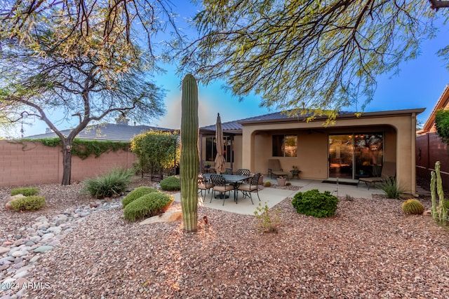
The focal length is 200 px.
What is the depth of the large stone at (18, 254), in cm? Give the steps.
Endpoints: (11, 255), (28, 251)
Real span ≈ 31.6 cm
Span in pixels = √((28 − 11)² + (255 − 251)²) = 17 px
Distance = focal length × real span ÷ span in pixels = 200 × 31.6 ÷ 17 = 371.8 cm
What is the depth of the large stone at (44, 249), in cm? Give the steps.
Endpoints: (34, 250), (52, 247)
Real span ≈ 33.9 cm
Span in pixels = √((52 − 34)² + (250 − 247)²) = 18 px
Distance = focal length × real span ÷ span in pixels = 200 × 33.9 ÷ 18 = 376.7 cm
